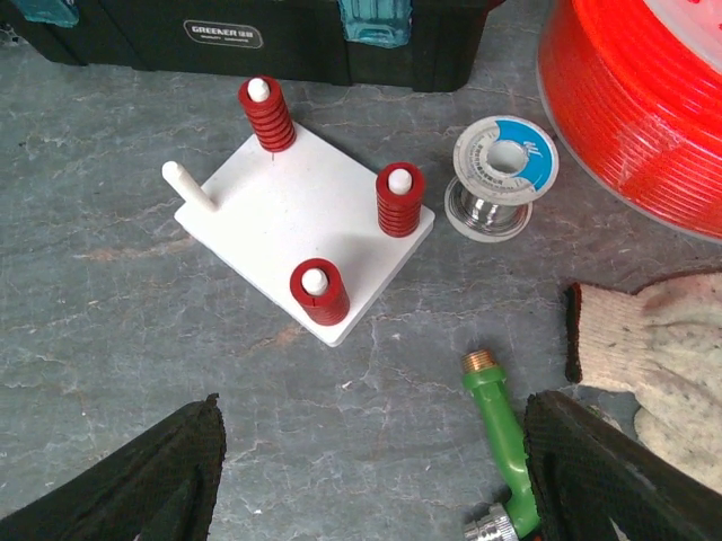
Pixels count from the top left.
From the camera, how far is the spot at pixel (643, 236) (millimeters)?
315 mm
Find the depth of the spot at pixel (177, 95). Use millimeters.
388 mm
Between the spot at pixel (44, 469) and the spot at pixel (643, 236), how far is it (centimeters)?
44.7 cm
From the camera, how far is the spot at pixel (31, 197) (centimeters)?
36.4 cm
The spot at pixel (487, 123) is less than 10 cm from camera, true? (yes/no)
no
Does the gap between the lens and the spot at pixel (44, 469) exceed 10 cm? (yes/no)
yes
